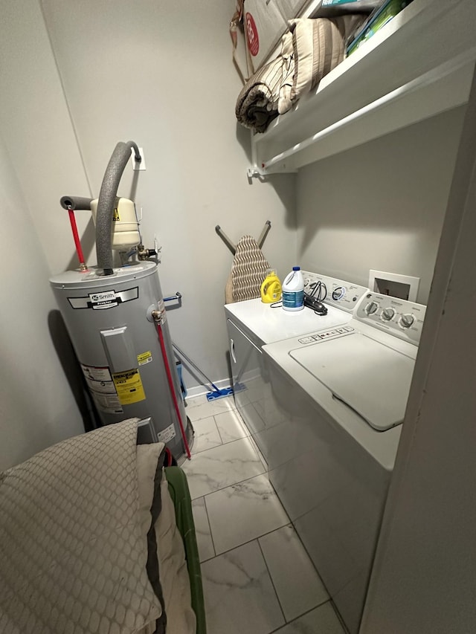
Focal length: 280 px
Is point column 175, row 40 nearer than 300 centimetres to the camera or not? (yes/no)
Yes.

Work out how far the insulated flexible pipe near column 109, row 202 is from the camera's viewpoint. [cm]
118.0 centimetres.

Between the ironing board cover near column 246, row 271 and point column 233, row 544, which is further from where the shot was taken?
The ironing board cover near column 246, row 271.

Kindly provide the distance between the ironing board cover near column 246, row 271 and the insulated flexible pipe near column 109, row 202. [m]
0.890 metres.

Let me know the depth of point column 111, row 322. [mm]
1221 millimetres.

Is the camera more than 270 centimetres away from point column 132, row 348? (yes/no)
No.

